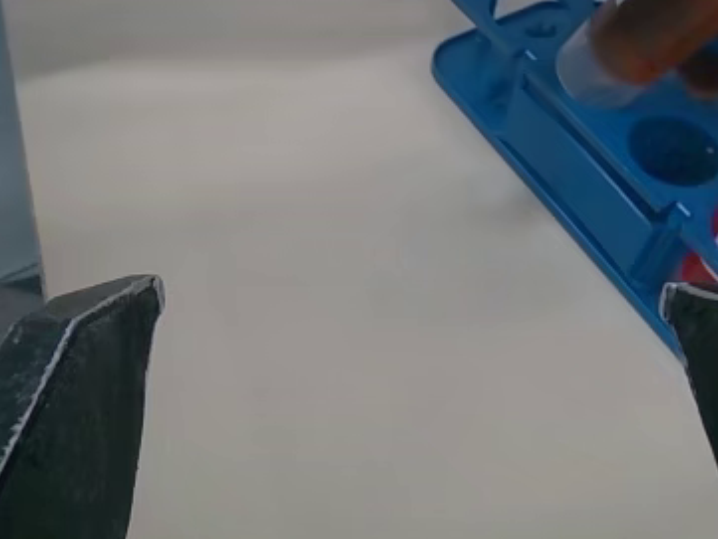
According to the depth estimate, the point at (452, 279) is 25.2 cm from the camera.
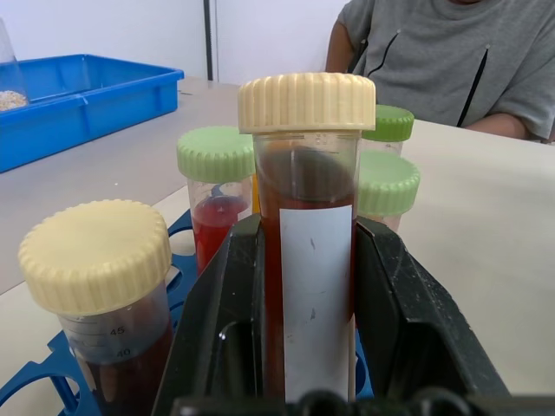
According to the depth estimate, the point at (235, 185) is 13.8 cm from the camera.
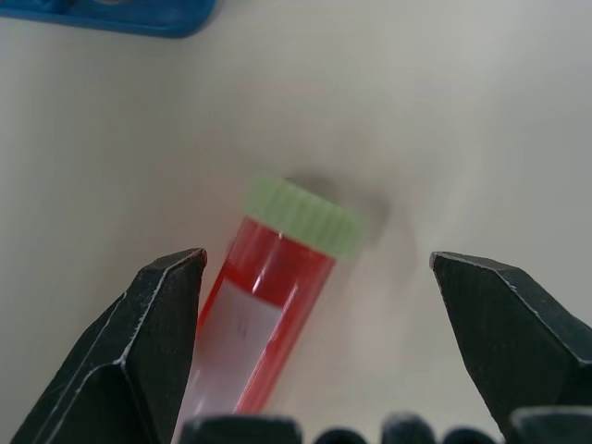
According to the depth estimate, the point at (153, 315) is 6.6 cm from the camera.
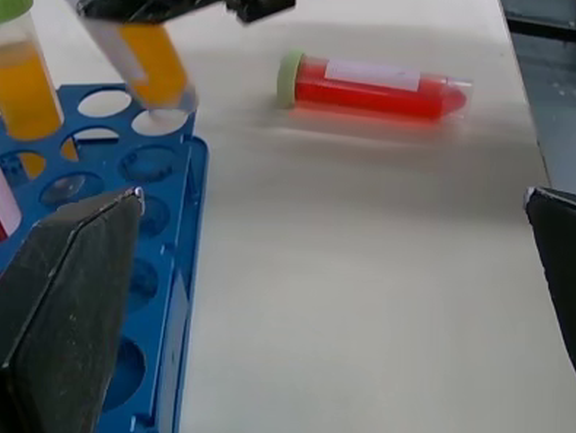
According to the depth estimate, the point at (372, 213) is 29.5 cm from the camera.
